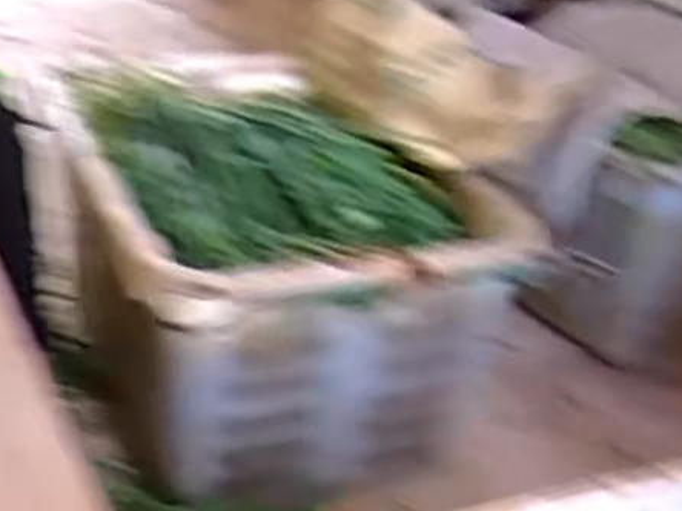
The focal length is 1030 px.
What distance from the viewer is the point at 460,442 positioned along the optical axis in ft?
4.024

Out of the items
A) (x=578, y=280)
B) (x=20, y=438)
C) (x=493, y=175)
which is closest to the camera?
(x=20, y=438)

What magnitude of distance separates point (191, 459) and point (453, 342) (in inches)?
13.21

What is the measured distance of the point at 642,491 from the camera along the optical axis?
792mm

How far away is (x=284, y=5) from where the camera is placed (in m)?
2.111

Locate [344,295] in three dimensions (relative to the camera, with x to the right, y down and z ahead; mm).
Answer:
(3, 42, 1069)

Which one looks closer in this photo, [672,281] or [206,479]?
[206,479]

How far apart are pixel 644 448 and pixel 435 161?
1.853 feet

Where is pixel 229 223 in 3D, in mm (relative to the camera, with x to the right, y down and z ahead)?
(-126, -36, 1151)

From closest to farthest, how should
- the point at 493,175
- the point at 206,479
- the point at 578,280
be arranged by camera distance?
the point at 206,479 < the point at 493,175 < the point at 578,280

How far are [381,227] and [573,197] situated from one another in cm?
43.9

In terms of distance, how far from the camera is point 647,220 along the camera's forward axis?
140.0cm

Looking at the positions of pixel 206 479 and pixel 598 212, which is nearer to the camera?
pixel 206 479

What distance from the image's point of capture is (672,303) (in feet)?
4.734

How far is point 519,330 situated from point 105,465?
0.715 m

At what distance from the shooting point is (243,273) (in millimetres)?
1074

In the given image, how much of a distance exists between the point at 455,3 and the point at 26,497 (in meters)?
1.416

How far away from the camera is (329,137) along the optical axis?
1.273m

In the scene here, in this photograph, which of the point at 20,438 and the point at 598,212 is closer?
the point at 20,438

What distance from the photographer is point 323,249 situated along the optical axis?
1.102m

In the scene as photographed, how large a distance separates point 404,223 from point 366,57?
32.2 cm

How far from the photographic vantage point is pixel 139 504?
1.154 metres

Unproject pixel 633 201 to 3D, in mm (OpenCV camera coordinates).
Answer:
(394, -72, 1411)
